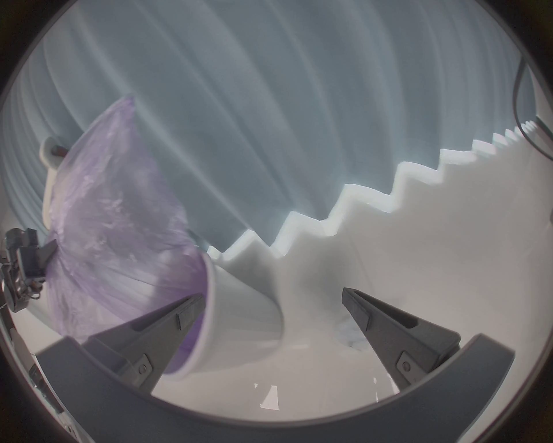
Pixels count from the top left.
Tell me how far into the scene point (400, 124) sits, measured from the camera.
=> 23.0cm
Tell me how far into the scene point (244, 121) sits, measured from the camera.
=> 25.2cm
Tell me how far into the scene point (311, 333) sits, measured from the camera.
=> 27.9cm
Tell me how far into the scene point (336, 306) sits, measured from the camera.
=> 28.9cm
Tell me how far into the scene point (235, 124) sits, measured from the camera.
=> 26.4cm
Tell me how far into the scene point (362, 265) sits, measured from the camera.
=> 31.2cm
